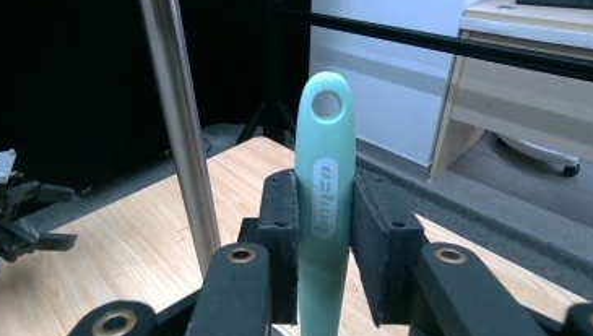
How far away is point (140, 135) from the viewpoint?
165.2 centimetres

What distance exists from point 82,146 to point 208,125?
0.659 m

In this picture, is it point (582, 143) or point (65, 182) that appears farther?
point (65, 182)

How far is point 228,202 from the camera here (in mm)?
609

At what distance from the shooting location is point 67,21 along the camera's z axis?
1248 millimetres

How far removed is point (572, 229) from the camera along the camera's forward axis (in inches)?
56.59

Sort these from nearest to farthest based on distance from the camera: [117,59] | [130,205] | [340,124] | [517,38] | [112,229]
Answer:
1. [340,124]
2. [112,229]
3. [130,205]
4. [517,38]
5. [117,59]

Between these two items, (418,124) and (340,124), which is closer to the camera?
(340,124)

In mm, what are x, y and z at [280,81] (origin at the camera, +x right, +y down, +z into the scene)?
(-75, -395, 1633)

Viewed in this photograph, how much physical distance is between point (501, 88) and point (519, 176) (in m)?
0.636

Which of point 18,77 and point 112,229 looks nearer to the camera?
point 112,229

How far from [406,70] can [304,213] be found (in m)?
1.557

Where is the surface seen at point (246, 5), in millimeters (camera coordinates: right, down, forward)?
(-241, -777, 1702)

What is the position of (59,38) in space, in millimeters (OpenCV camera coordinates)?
(-843, -462, 1250)

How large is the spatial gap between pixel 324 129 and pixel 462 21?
4.714 feet

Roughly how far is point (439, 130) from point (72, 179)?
1.602 m

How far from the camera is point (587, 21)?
1.097m

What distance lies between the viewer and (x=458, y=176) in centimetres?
176.1

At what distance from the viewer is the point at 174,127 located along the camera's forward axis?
0.617 feet

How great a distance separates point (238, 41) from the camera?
178.0cm

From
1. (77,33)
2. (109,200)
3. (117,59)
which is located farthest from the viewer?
(109,200)

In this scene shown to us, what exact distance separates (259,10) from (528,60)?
989mm

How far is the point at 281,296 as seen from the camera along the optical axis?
7.9cm
